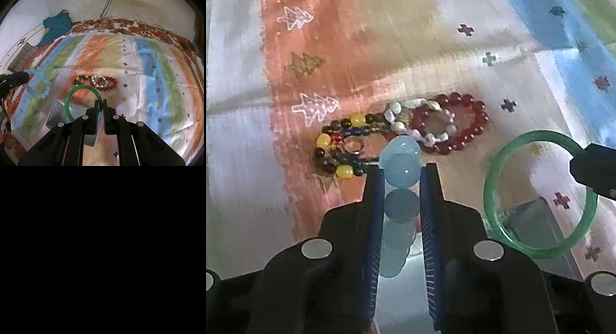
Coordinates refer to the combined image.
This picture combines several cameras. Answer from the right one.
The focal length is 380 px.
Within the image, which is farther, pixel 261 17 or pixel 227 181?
pixel 261 17

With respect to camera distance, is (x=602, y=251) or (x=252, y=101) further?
(x=252, y=101)

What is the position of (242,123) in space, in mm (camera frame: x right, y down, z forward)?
(-151, -34, 319)

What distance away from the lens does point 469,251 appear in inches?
3.27

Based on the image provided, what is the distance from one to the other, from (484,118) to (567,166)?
96 millimetres

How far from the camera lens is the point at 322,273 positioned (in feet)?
0.256

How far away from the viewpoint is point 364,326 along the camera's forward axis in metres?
0.072

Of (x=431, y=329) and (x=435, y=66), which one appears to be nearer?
(x=431, y=329)

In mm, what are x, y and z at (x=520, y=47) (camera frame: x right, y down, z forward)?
(127, -132, 409)

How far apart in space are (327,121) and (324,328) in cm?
28.8

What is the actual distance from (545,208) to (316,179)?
0.185m

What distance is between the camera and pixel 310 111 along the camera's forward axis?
33.8cm

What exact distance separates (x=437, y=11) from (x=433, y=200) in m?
0.375

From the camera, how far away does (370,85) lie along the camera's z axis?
1.177ft

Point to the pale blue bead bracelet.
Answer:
(399, 204)

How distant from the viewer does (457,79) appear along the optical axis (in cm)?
38.4

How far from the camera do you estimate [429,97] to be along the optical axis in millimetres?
374

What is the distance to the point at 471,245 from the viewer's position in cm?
8.7
